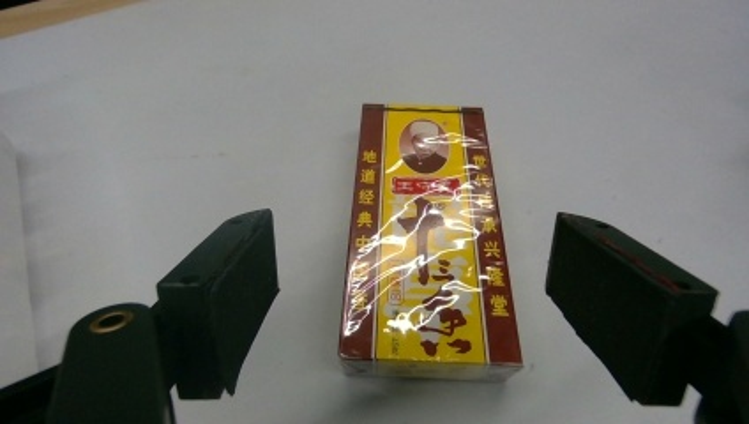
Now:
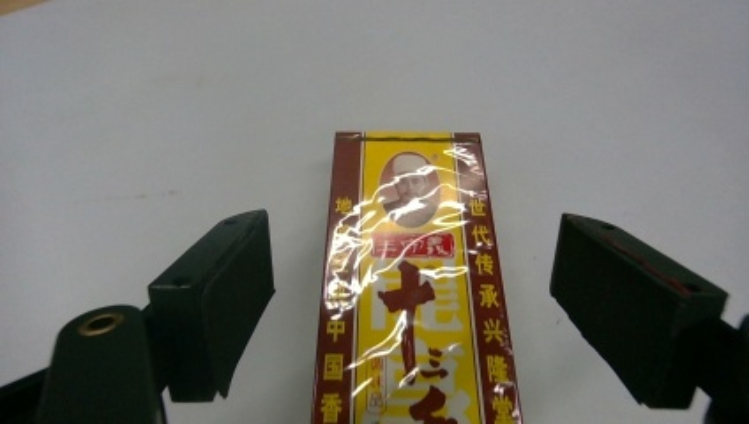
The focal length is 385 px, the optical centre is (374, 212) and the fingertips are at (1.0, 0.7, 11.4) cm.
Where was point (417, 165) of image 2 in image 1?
[430, 129]
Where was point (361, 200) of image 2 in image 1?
[384, 155]
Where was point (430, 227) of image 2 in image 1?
[441, 174]
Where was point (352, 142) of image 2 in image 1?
[376, 111]
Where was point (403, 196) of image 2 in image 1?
[418, 151]
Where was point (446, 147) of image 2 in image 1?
[454, 117]
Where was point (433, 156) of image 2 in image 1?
[443, 123]
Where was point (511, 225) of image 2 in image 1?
[510, 187]
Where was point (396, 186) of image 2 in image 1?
[413, 144]
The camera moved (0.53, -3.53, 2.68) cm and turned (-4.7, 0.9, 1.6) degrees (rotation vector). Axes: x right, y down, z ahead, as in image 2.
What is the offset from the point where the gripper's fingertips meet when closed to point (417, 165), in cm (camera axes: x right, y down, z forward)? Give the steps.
In image 1: (430, 129)
Lens distortion: small
Corrected for the turn = (430, 129) rotated by (4.7, -0.9, -1.6) degrees = (422, 94)
Disparity in y = 94 - 165 = -71 px
Pixels from centre = 94 - 212 = -118 px
Depth = (focal length * move down - pixels from centre * move ahead) / disparity = (385 * (-3.53) - (-118) * 2.68) / (-71) = (-1359.05 - (-316.24)) / (-71) = -1042.81 / (-71) = 14.7 cm
Right of the camera = (x - centre x) * depth / focal length = (417 - 374) * 14.7 / 385 = 1.6 cm
Down from the camera = (y - centre y) * depth / focal length = (165 - 212) * 14.7 / 385 = -1.8 cm
Offset = (right, down, depth) - fingertips = (1.6, -1.8, 14.7) - (1.0, 0.7, 11.4) = (0.6, -2.5, 3.3) cm
If I closed now, would that point be between the fingertips? no
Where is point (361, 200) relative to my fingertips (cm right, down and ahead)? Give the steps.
In image 1: (384, 155)
Lens distortion: small
Corrected for the turn = (384, 155) rotated by (4.7, -0.9, -1.6) degrees = (376, 122)
Disparity in y = 122 - 200 = -78 px
Pixels from centre = 122 - 212 = -90 px
Depth = (focal length * move down - pixels from centre * move ahead) / disparity = (385 * (-3.53) - (-90) * 2.68) / (-78) = (-1359.05 - (-241.2)) / (-78) = -1117.85 / (-78) = 14.3 cm
Right of the camera = (x - centre x) * depth / focal length = (361 - 374) * 14.3 / 385 = -0.5 cm
Down from the camera = (y - centre y) * depth / focal length = (200 - 212) * 14.3 / 385 = -0.4 cm
Offset = (right, down, depth) - fingertips = (-0.5, -0.4, 14.3) - (1.0, 0.7, 11.4) = (-1.5, -1.1, 2.9) cm
If I closed now, would that point be between the fingertips? no
